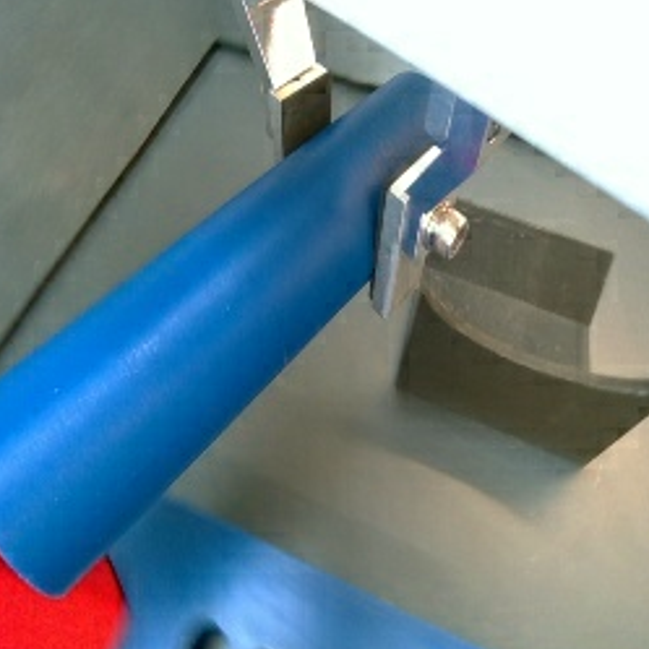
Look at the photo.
What's the depth to the spot at pixel (74,27) in centimeters? Use a full sentence.

Measured from the camera, the spot at pixel (74,27) is 31.2 centimeters away.

Any long plain blue cylinder in view? Return a boolean.

true

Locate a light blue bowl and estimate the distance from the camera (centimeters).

I can't tell, because I don't see any light blue bowl.

Please compare the spot at pixel (295,220) and the spot at pixel (40,415) and say which is nearer to the camera. Use a full sentence.

From the camera's viewpoint, the closer of the spot at pixel (295,220) and the spot at pixel (40,415) is the spot at pixel (40,415).

